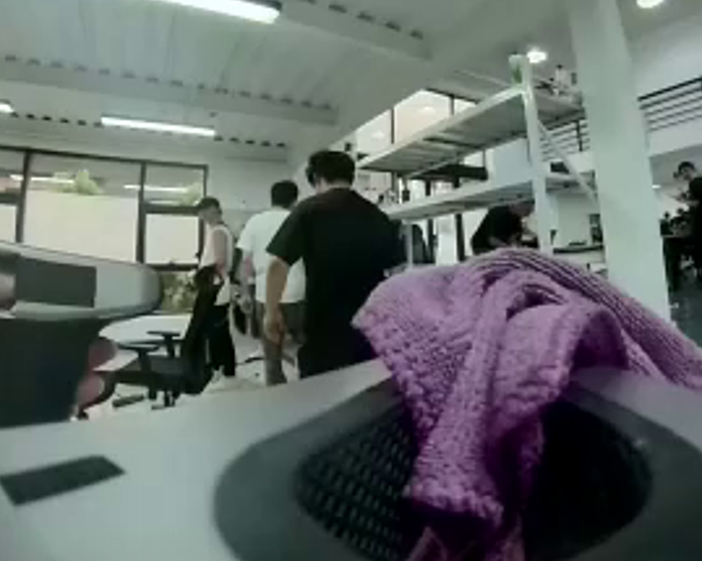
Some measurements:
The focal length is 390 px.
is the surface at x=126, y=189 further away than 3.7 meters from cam yes
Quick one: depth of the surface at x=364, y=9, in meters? 2.413 meters
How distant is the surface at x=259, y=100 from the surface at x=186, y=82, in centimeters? 81.0 centimeters
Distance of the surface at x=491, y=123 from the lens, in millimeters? 2051 millimeters
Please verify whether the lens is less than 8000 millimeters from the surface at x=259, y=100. yes
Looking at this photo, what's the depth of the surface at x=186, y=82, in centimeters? 376.6 centimeters
